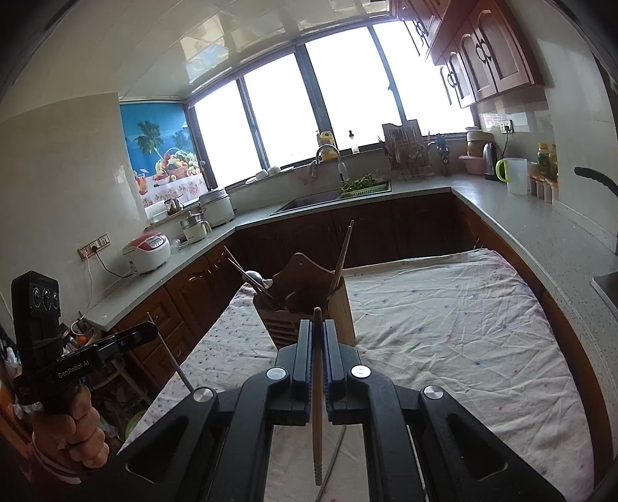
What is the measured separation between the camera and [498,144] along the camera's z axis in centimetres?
107.5

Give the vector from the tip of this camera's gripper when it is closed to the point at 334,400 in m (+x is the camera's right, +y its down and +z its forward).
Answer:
(0.006, 0.008, -0.060)

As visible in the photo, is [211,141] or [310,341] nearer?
[310,341]

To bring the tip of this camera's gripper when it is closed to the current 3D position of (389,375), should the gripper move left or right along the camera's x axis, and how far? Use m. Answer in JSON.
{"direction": "right", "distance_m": 0.118}

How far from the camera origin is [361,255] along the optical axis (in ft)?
4.730

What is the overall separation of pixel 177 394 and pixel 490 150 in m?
1.658

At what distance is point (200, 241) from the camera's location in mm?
1524

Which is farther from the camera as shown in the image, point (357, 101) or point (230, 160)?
point (230, 160)

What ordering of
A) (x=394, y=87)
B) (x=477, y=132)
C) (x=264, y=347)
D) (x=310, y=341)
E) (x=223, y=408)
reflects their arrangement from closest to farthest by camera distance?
(x=223, y=408) < (x=310, y=341) < (x=264, y=347) < (x=477, y=132) < (x=394, y=87)

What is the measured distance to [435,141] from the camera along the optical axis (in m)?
1.286

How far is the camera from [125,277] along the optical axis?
48.76 inches

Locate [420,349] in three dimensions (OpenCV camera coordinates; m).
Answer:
(0.179, 0.143, 0.358)

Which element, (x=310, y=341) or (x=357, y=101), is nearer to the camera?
(x=310, y=341)

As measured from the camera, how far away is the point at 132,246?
110.0 cm

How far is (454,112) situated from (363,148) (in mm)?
838

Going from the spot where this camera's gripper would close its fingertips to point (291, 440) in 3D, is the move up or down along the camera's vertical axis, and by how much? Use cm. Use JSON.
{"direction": "down", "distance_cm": 21.2}

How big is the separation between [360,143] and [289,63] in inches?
40.63

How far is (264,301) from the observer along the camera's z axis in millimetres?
405

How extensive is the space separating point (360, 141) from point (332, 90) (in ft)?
1.731

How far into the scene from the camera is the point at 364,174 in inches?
66.21

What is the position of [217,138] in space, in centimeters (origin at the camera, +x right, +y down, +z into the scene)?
(-100.5, -132.0, 207.5)

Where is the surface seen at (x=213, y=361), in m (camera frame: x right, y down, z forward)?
(-0.223, 0.215, 0.465)

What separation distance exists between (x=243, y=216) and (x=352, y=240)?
964 millimetres

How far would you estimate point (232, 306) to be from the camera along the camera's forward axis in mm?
673

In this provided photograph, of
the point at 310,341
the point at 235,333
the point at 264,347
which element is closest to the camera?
the point at 310,341

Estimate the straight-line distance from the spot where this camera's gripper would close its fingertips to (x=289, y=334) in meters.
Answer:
0.284

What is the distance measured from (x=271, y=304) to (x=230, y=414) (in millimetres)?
346
